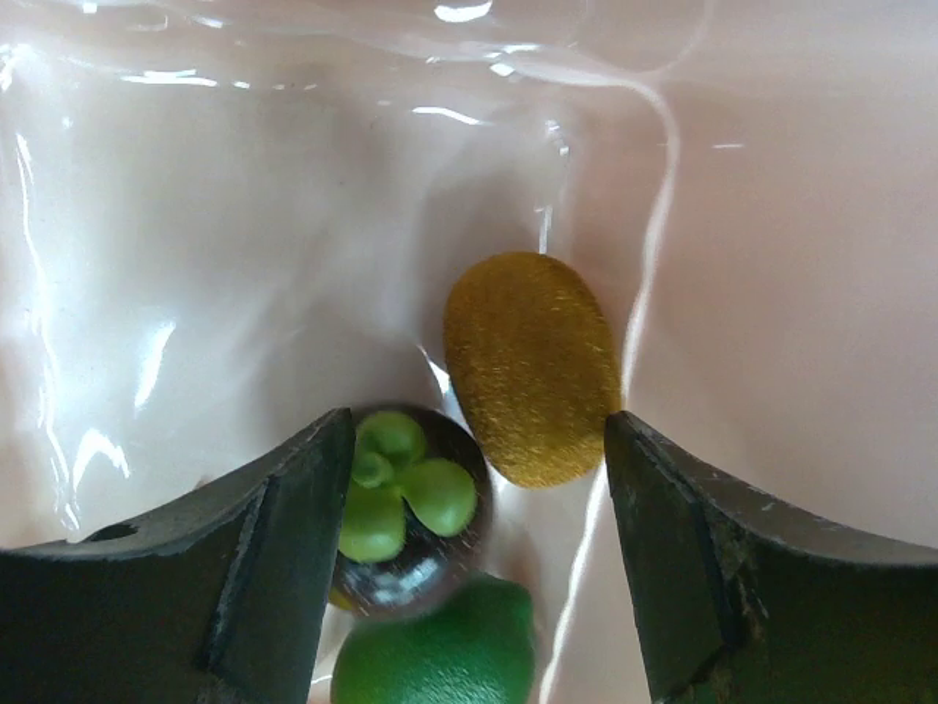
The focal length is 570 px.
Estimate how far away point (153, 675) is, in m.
0.065
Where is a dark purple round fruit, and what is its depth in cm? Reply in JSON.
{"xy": [399, 587], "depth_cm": 15.2}
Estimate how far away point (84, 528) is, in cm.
18.5
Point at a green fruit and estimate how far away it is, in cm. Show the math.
Position in the image: (463, 653)
Endpoints: (346, 639), (532, 639)
Apparent size = 532 - 346 = 186 px
Actual size: about 6.7 cm
Distance = focal length * actual size / apparent size = 570 * 6.7 / 186 = 20.5 cm
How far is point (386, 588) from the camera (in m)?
0.152
